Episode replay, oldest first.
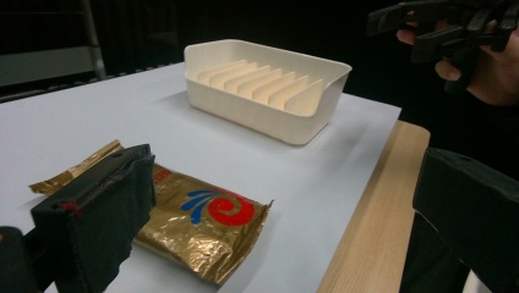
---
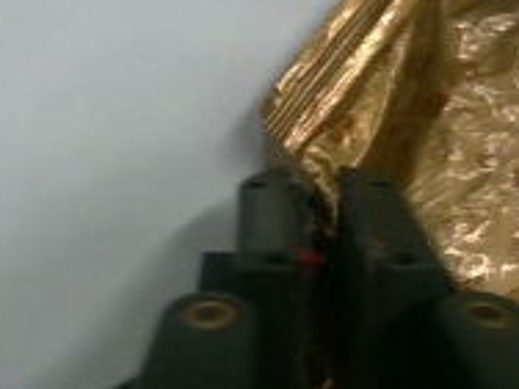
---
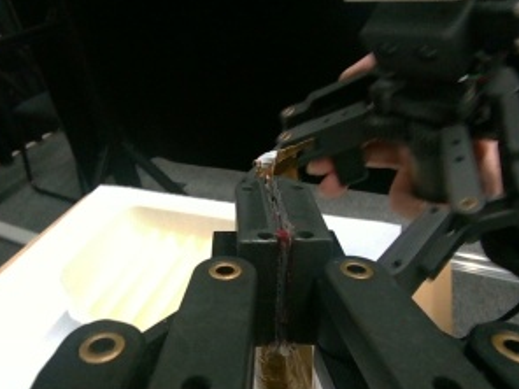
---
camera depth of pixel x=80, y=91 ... 134.6 cm
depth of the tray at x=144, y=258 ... 41.3 cm
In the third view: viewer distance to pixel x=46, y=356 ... 38.5 cm
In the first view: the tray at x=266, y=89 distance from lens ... 36.9 cm
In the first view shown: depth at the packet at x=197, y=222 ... 19.9 cm
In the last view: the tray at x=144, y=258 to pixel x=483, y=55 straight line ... 35.4 cm
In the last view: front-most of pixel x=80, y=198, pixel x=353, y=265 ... Pixel x=353, y=265
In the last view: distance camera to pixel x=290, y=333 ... 8.4 cm
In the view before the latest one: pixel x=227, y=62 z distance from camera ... 12.6 cm
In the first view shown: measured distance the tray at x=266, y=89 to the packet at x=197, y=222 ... 22.5 cm
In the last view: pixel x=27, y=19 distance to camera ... 124.8 cm
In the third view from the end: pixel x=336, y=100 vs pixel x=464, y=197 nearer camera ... Pixel x=464, y=197
